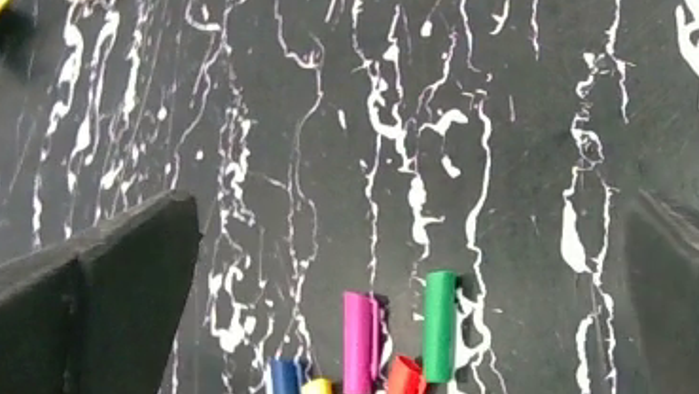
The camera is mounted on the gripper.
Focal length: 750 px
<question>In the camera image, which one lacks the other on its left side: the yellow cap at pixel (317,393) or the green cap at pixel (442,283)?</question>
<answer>the yellow cap</answer>
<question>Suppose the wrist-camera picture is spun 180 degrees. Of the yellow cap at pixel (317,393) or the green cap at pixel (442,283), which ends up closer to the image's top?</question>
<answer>the yellow cap</answer>
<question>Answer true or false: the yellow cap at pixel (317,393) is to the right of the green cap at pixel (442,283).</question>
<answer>false</answer>
